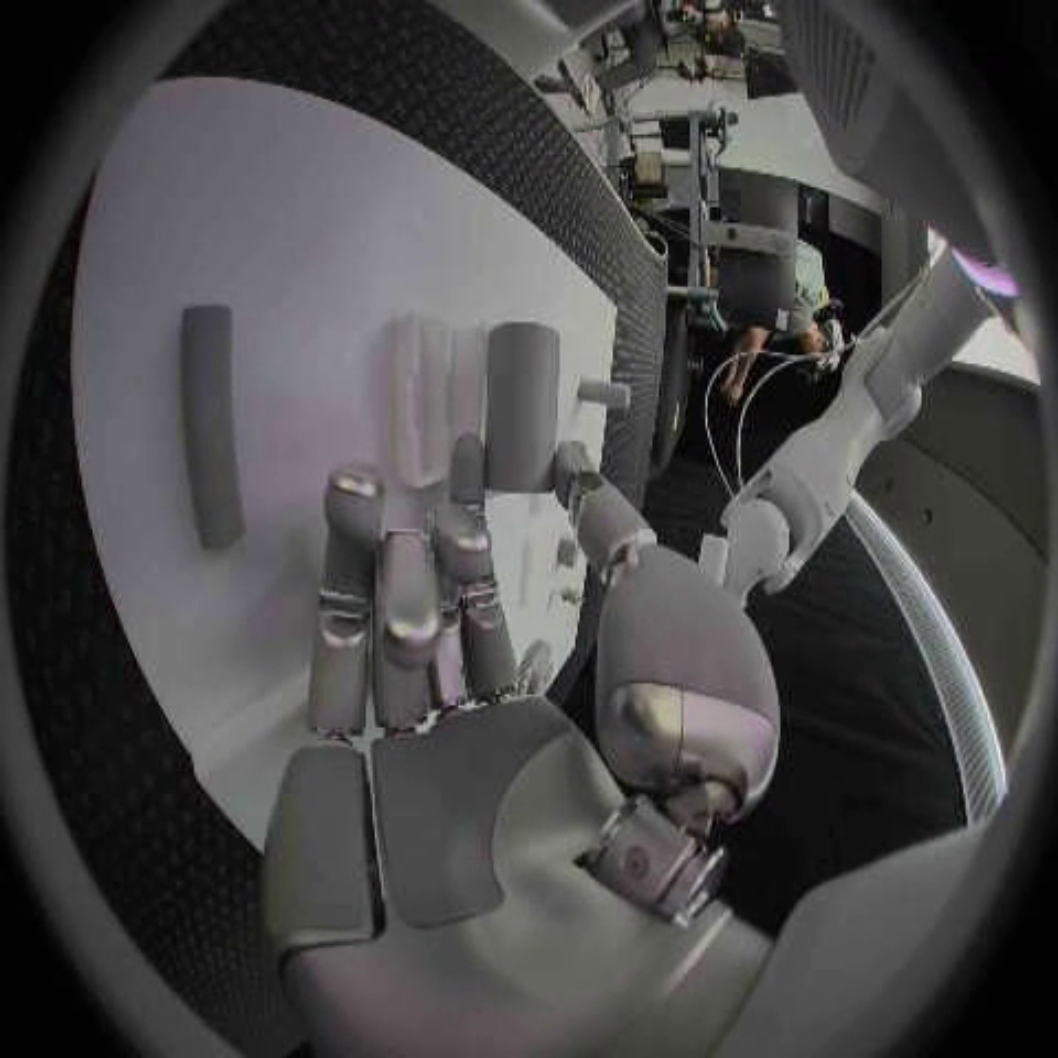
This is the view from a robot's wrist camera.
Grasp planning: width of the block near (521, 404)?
about 0.031 metres
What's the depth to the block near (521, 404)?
about 0.126 metres
